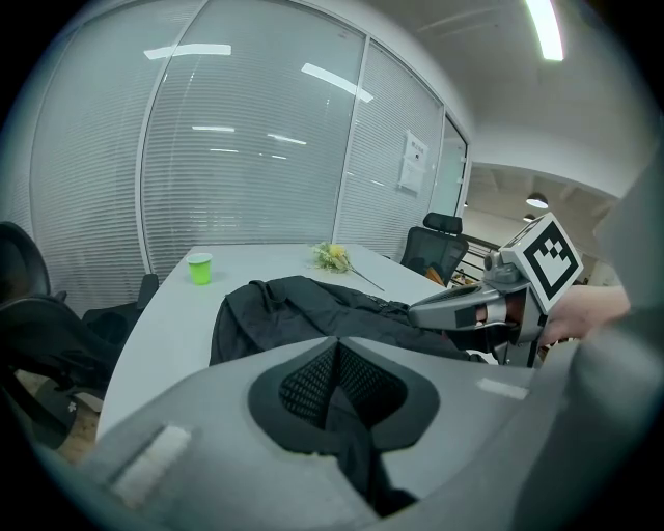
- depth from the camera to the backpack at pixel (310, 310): 29.7 centimeters
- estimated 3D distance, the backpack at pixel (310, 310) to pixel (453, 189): 250.5 centimeters
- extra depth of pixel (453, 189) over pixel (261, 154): 109.2 centimeters
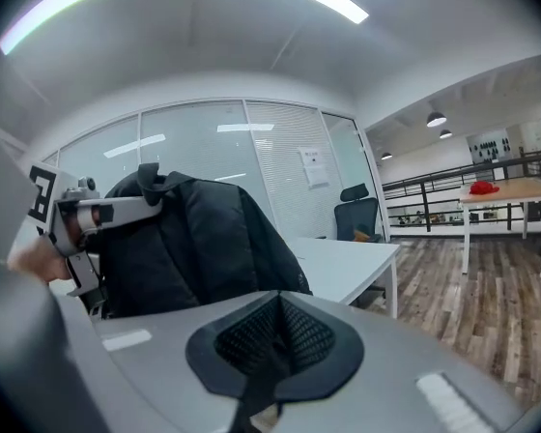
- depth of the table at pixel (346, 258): 68.5 centimeters
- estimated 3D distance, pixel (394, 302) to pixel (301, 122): 208.5 centimeters
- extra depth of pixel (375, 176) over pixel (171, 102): 110.9 centimeters
